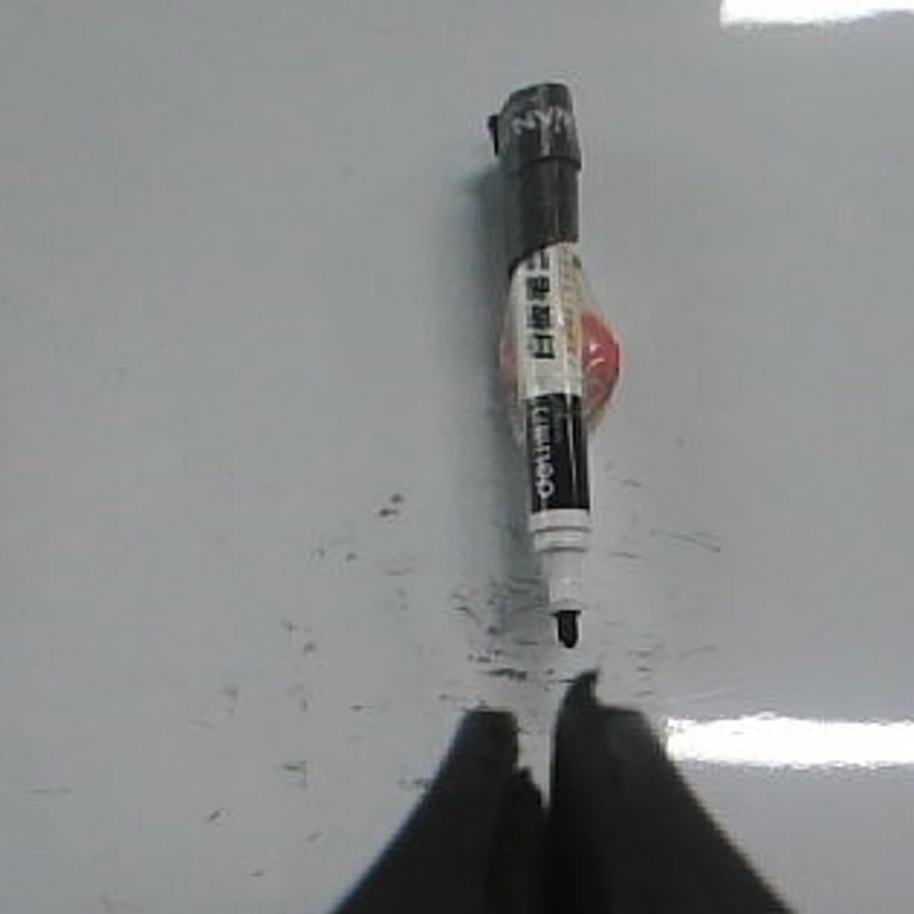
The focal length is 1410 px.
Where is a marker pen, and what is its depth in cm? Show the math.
Position in the image: (536, 131)
Endpoints: (531, 88), (567, 645)
Size in the image = √((567 − 531)² + (645 − 88)²) = 558 px
Physical size ≈ 13.5 cm
Depth = focal length × physical size / size in the image = 1410 × 13.5 / 558 = 34.1 cm
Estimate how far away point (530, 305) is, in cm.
33.5
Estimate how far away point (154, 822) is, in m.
0.333
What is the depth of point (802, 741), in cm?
33.6
